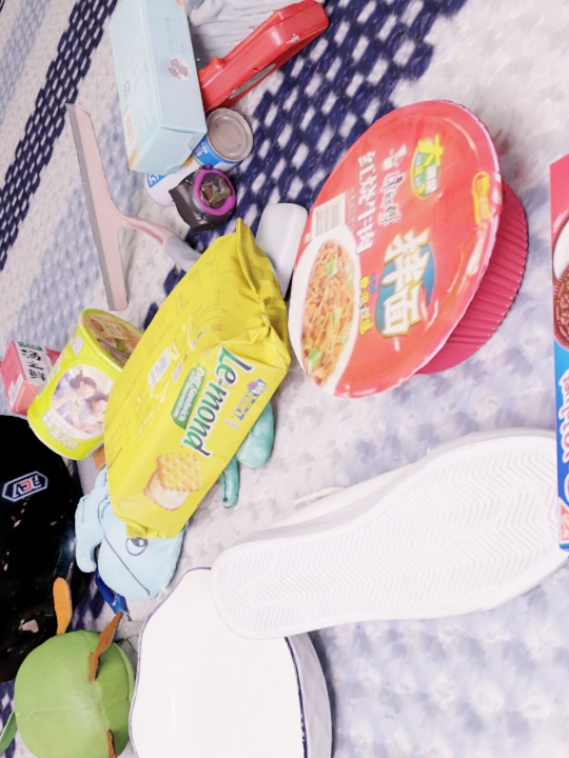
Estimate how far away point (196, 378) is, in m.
0.76
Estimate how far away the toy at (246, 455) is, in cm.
78.8
